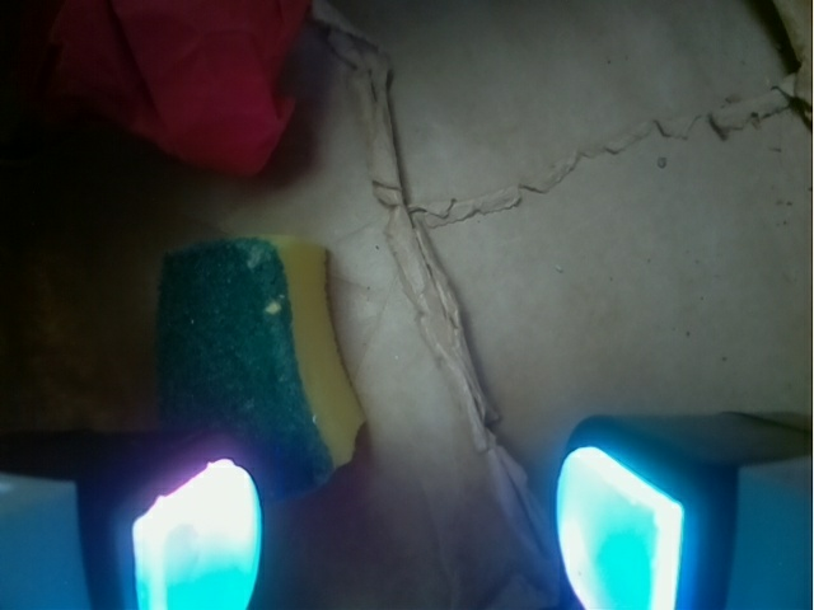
Would you mind estimating how wide the green sponge is?
A) 0.3 in
B) 1.5 in
C) 3.1 in
D) 0.7 in
Answer:
B
Checking: how far is the red cloth from my camera right now?
A) 5.5 in
B) 2.7 in
C) 1.3 in
D) 0.7 in
Answer:
B
